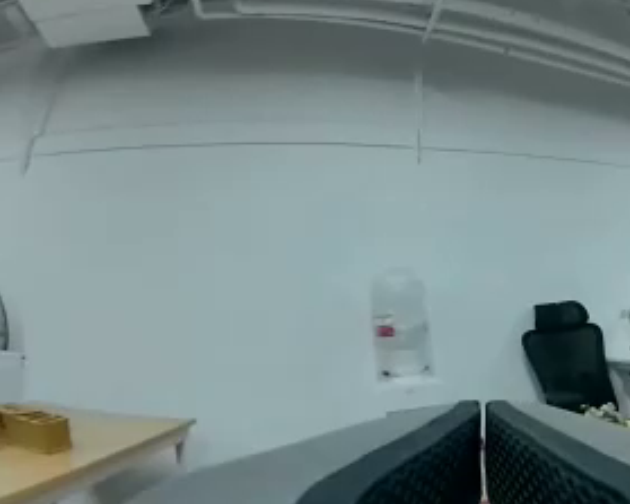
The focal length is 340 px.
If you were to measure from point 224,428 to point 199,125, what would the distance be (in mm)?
1588

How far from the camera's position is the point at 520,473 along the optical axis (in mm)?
74

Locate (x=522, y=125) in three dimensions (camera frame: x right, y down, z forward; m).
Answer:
(1.315, -0.876, 1.891)

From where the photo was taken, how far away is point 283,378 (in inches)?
65.96

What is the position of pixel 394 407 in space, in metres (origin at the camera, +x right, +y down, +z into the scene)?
(0.287, 0.652, 1.350)

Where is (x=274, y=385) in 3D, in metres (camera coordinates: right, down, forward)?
(-0.216, 0.623, 1.674)

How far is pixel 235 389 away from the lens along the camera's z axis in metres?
1.69

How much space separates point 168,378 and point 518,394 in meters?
1.77

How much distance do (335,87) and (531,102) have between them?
1372mm

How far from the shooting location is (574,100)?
1917 millimetres

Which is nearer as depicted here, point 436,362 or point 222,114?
point 436,362

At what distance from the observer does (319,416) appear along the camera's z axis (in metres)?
1.61

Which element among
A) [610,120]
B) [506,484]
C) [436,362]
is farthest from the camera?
[610,120]

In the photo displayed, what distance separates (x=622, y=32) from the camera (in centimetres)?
174.8

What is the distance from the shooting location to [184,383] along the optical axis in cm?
172.5

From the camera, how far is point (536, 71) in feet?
6.56

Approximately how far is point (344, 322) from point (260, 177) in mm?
882

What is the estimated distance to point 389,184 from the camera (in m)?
1.86

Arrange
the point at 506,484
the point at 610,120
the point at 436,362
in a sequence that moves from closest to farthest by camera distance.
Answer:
the point at 506,484, the point at 436,362, the point at 610,120

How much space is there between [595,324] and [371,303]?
127.5cm

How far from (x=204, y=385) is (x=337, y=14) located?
1965mm

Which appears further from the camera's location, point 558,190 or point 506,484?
point 558,190
